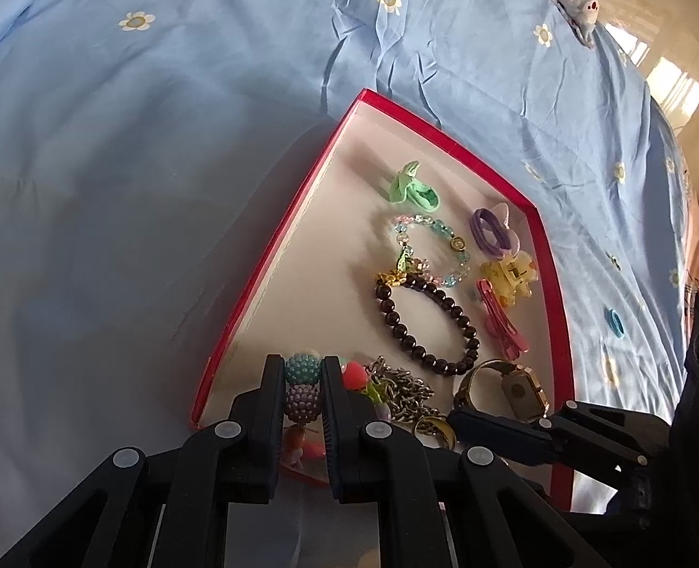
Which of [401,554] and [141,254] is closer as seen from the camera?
[401,554]

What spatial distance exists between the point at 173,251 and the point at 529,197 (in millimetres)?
383

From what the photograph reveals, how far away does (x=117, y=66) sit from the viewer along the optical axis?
0.681ft

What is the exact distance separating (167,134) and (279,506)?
8.98 inches

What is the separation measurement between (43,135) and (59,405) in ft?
0.646

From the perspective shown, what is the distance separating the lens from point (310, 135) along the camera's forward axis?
243mm

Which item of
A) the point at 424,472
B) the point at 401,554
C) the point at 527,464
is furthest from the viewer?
the point at 527,464

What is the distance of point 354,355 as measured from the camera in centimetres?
15.0

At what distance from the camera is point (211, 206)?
6.47 inches

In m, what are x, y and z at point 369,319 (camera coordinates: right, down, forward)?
(0.010, 0.018, 0.165)

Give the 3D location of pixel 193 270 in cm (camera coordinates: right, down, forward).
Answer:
(-7.1, -0.6, 14.1)

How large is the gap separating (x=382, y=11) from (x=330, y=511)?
1.632 ft

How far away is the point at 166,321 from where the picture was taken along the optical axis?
0.125 metres

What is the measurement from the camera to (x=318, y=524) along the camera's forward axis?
4.20 inches

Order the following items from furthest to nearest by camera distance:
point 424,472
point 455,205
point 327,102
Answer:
point 327,102 → point 455,205 → point 424,472

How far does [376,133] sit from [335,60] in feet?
0.524

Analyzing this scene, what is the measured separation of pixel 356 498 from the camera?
67 mm

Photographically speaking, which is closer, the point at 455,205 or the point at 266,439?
the point at 266,439

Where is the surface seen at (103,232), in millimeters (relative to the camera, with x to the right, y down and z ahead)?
(-126, -27, 138)

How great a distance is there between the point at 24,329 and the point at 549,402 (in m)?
0.309

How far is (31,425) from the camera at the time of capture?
0.081 m

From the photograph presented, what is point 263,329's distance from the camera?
13.6cm
